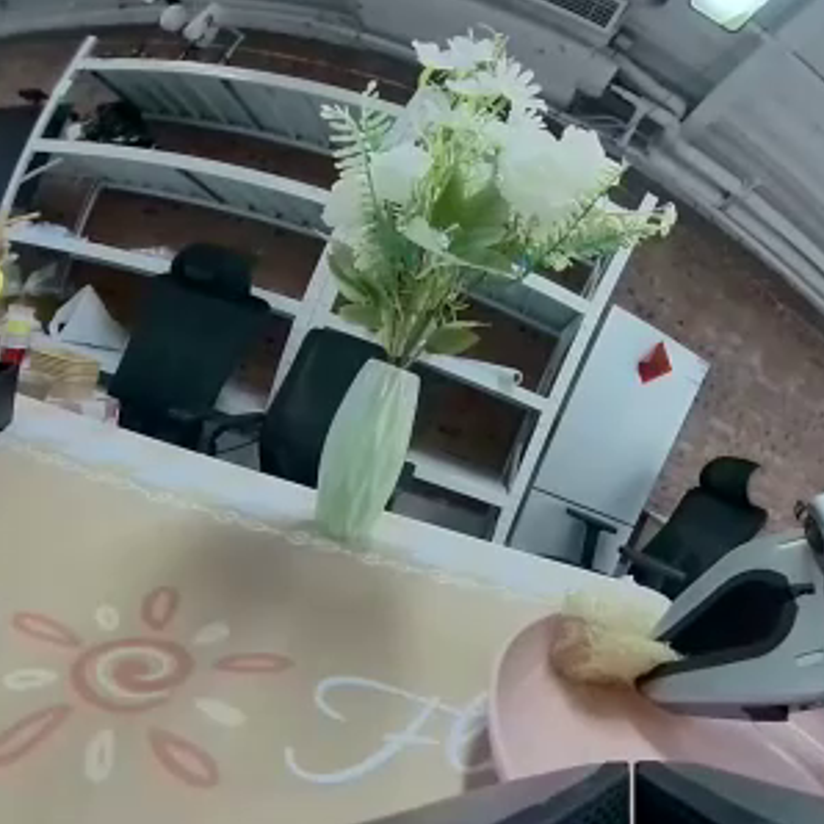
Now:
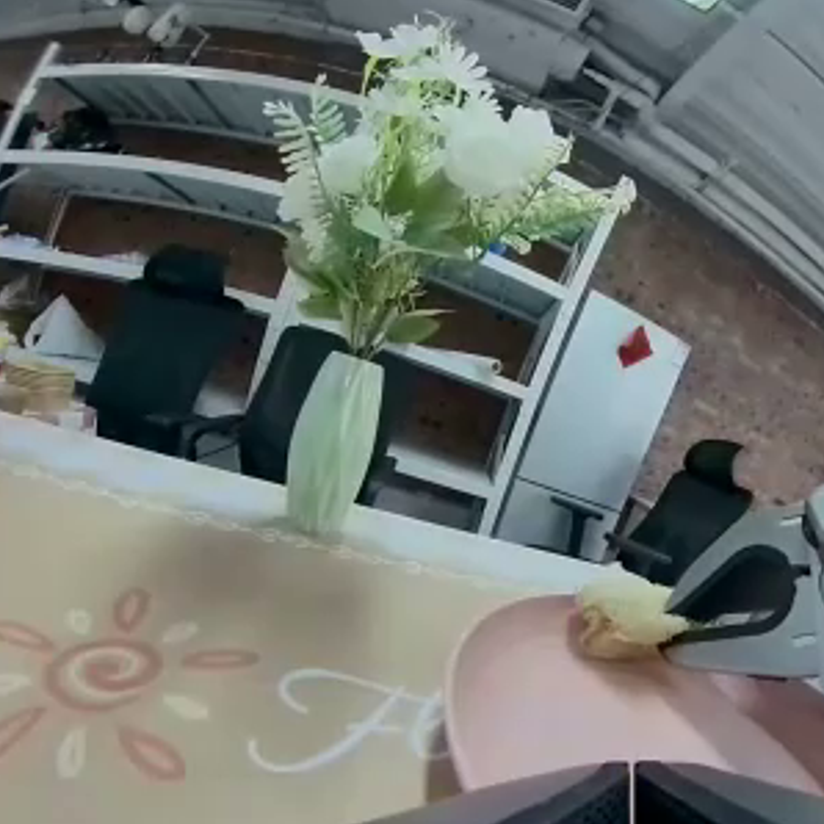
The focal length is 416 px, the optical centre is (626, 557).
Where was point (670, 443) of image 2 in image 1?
[686, 459]
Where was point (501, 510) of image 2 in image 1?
[516, 519]
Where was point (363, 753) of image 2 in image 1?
[400, 764]
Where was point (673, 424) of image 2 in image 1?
[689, 440]
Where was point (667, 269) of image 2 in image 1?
[688, 287]
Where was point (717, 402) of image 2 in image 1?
[734, 420]
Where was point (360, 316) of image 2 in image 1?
[400, 325]
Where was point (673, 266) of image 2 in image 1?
[694, 284]
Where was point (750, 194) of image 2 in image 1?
[772, 215]
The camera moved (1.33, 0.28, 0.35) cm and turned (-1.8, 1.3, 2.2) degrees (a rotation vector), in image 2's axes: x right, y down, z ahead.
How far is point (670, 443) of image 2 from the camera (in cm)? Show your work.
Match in image 1: (686, 459)
Lens distortion: small
With the camera's turn undone = (686, 459) rotated by (1.8, -1.3, -2.2) degrees = (673, 443)
Shift in x = 673 - 670 = 3 px, too small to triangulate
Depth by eye ≈ 258.5 cm
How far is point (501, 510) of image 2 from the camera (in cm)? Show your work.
Match in image 1: (516, 519)
Lens distortion: small
With the camera's turn undone = (516, 519) rotated by (1.8, -1.3, -2.2) degrees = (504, 510)
Shift in x = 504 - 501 = 3 px, too small to triangulate
Depth by eye ≈ 169.3 cm
